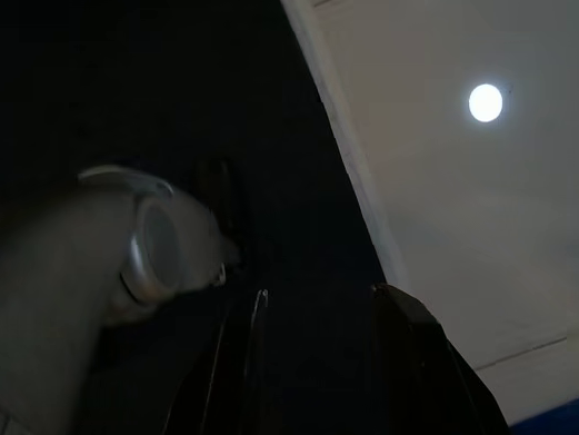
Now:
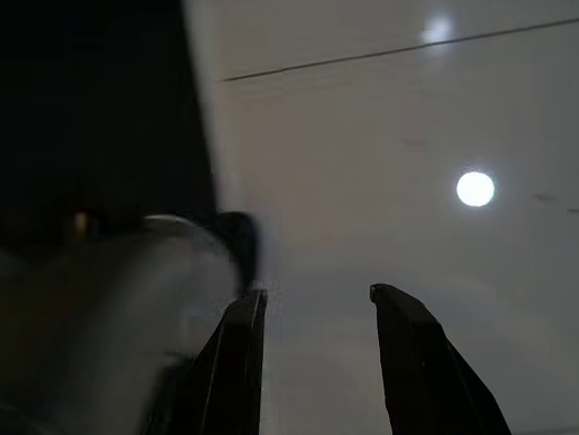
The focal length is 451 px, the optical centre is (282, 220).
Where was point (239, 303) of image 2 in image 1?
on the gripper
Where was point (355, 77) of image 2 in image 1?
out of view
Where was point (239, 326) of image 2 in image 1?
on the gripper
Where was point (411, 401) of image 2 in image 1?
on the gripper
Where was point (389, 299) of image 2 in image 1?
on the gripper
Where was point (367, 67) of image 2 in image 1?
out of view
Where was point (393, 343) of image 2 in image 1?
on the gripper
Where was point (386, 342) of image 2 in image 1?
on the gripper
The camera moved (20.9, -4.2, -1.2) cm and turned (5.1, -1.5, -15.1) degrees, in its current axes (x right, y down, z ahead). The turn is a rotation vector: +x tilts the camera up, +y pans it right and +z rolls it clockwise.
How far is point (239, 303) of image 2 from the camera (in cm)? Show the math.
Match in image 1: it moves with the camera, so can't triangulate
Depth: about 9.8 cm
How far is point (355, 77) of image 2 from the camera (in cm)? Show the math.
Match in image 1: out of view, so can't triangulate
Depth: about 62.0 cm
